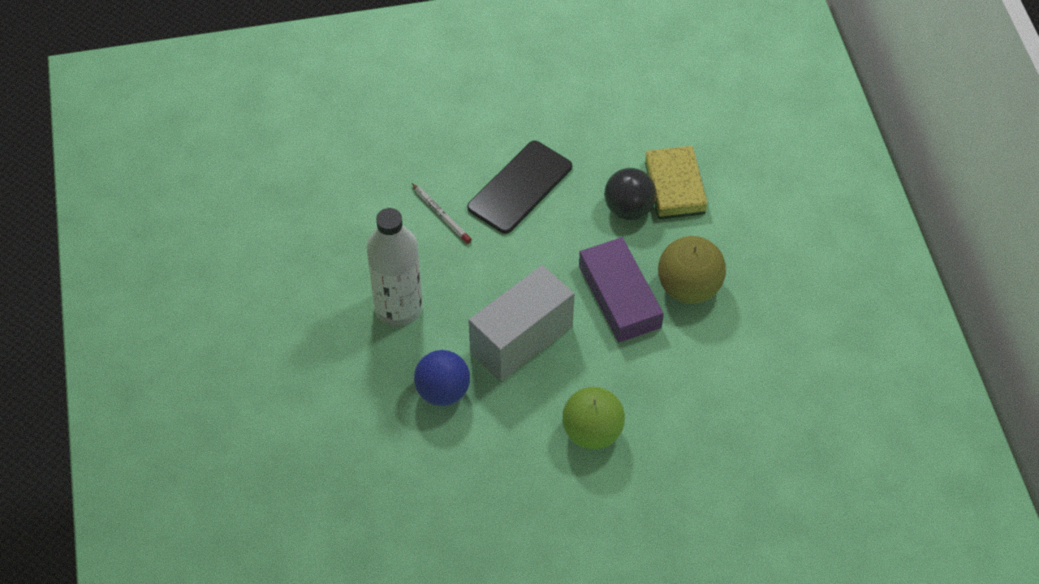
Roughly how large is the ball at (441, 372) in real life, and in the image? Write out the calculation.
Real size ≈ 6.5 cm
Edge pixels: (441, 349), (441, 405)
Apparent size = 405 - 349 = 56 px
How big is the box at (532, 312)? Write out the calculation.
Real size ≈ 13.9 cm
Edge pixels: (475, 358), (566, 287)
Apparent size = √((566 - 475)² + (358 - 287)²) = 115 px
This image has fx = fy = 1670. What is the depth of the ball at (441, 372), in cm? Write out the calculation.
Distance from the camera = focal length × real size / apparent size = 1670 × 6.5 / 56 = 193.8 cm
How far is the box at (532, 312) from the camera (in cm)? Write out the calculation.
Distance from the camera = focal length × real size / apparent size = 1670 × 13.9 / 115 = 201.9 cm
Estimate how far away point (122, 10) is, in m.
3.547
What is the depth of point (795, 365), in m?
2.021
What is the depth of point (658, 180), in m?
2.147
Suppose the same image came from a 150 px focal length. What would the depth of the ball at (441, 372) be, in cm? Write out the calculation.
Distance from the camera = focal length × real size / apparent size = 150 × 6.5 / 56 = 17.4 cm
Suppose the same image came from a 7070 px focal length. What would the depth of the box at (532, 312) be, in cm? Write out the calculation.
Distance from the camera = focal length × real size / apparent size = 7070 × 13.9 / 115 = 854.5 cm
